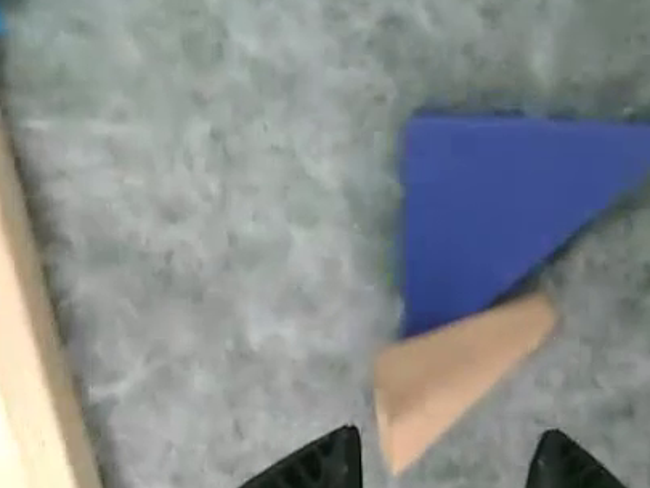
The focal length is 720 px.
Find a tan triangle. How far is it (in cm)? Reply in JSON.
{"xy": [458, 373], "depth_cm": 13.3}
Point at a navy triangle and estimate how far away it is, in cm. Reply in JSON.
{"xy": [506, 201], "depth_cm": 12.8}
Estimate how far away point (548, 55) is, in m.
0.127
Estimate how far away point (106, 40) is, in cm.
12.9
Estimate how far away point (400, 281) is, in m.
0.141
